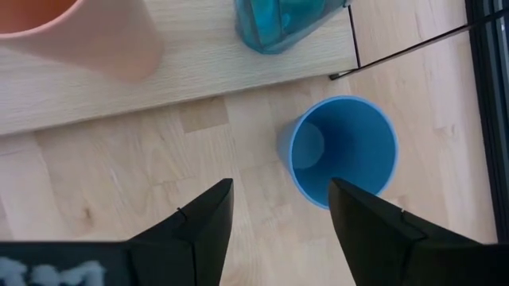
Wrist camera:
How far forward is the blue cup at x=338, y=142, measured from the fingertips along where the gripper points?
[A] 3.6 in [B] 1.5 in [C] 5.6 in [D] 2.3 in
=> [C]
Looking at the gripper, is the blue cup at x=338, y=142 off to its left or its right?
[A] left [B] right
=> [B]
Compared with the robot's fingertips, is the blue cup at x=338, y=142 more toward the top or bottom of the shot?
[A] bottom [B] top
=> [B]
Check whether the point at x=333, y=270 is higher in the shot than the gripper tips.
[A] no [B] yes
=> [A]
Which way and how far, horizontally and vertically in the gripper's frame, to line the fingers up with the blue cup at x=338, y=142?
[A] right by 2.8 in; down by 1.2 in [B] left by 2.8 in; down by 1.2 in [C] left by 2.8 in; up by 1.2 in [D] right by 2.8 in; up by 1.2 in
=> [A]
